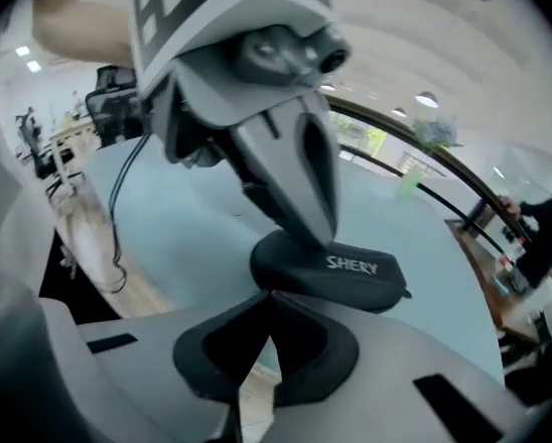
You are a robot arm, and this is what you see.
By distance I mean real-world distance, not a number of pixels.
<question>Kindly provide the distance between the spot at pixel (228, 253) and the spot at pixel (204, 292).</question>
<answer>48 millimetres</answer>
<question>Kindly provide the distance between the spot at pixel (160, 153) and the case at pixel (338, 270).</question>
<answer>454 millimetres</answer>
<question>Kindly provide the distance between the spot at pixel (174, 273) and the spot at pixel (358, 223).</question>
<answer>292 millimetres</answer>
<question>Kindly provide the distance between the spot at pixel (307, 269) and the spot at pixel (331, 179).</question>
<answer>73 millimetres</answer>
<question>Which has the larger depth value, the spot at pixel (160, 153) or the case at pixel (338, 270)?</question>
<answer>The spot at pixel (160, 153)</answer>
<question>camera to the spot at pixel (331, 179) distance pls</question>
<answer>116 millimetres</answer>
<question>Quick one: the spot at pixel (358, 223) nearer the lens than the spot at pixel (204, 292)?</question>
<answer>Nope</answer>
